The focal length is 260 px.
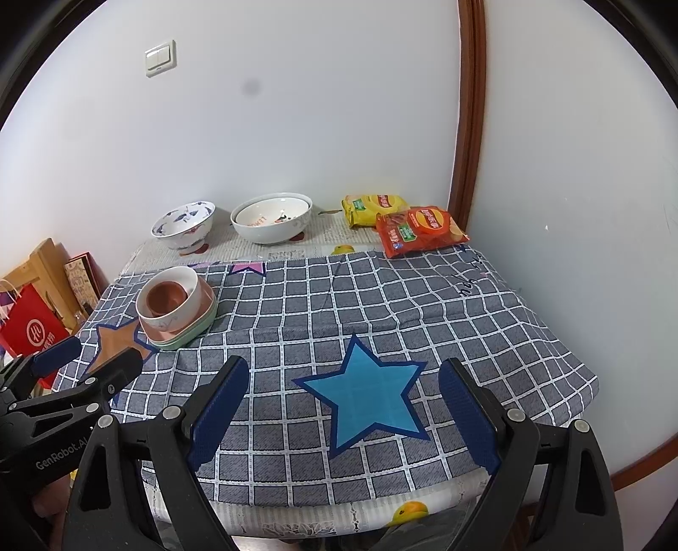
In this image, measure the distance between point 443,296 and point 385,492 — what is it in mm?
312

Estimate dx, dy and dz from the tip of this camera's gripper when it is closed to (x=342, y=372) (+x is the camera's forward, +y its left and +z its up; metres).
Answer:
(0.202, 0.004, -0.074)

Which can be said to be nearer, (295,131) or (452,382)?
(452,382)

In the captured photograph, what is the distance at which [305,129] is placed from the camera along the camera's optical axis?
1.851ft

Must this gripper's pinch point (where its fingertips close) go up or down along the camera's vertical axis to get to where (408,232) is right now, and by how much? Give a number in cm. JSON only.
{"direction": "up", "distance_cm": 15.3}

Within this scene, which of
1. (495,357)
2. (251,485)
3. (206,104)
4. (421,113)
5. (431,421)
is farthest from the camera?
(421,113)

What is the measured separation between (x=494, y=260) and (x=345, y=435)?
610 millimetres

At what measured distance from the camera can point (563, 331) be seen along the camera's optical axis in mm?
408

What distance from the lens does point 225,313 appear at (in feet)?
1.331

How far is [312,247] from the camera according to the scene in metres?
0.547

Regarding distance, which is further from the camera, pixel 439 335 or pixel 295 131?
pixel 295 131

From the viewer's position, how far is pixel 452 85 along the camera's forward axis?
515mm

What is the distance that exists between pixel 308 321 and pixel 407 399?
19.0 cm

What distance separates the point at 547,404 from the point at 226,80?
2.950ft

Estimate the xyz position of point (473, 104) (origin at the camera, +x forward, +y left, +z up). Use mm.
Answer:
(514, -350, 501)

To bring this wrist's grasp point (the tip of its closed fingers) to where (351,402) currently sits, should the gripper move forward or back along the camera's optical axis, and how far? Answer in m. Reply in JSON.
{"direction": "forward", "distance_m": 0.169}

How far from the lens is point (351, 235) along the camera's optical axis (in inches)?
23.57

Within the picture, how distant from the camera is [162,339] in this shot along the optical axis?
32.5cm

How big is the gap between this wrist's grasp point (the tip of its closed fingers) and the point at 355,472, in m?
0.192

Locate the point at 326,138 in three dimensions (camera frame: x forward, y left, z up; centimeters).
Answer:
(58.8, 4.7, 38.4)

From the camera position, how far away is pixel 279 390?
0.308m

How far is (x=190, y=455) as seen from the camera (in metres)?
0.056

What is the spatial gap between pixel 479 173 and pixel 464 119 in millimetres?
164

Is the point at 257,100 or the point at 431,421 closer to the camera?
the point at 431,421

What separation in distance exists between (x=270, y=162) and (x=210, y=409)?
0.658 meters

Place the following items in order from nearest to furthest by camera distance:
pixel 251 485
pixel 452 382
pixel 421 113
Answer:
pixel 452 382, pixel 251 485, pixel 421 113

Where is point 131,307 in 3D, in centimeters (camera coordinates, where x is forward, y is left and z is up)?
(39.1, 42.5, -3.7)
